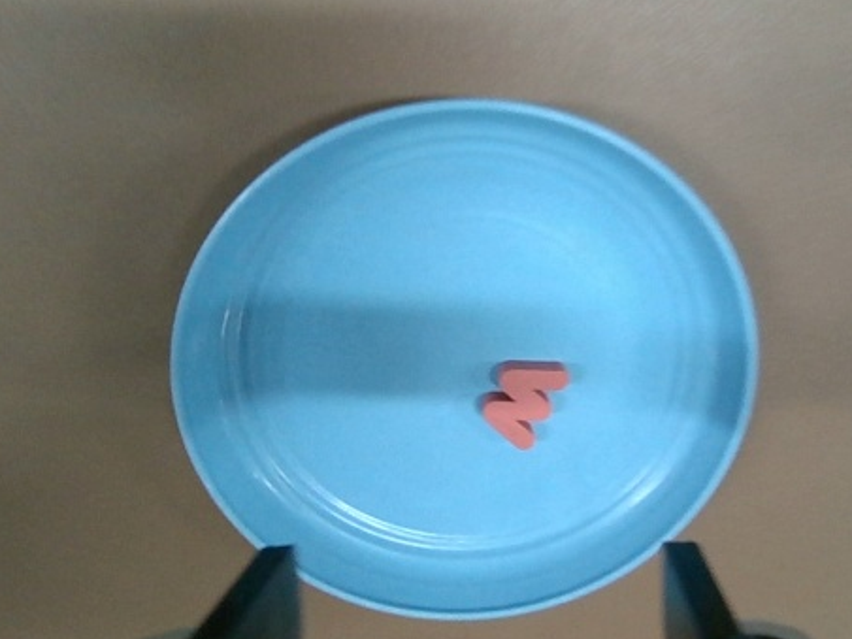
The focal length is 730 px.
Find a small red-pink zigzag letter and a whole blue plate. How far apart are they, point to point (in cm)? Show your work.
Small red-pink zigzag letter: at (523, 400), depth ≈ 26.4 cm
Whole blue plate: at (466, 355), depth ≈ 26.0 cm
Gap across the image ≈ 2.6 cm
Depth gap = 26.4 − 26.0 = 0.4 cm
Total distance = √(gap across the image² + depth gap²) = √(2.6² + 0.4²) = 2.6 cm
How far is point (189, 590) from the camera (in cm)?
29.6
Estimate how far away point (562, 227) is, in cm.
24.5
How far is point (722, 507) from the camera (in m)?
0.305
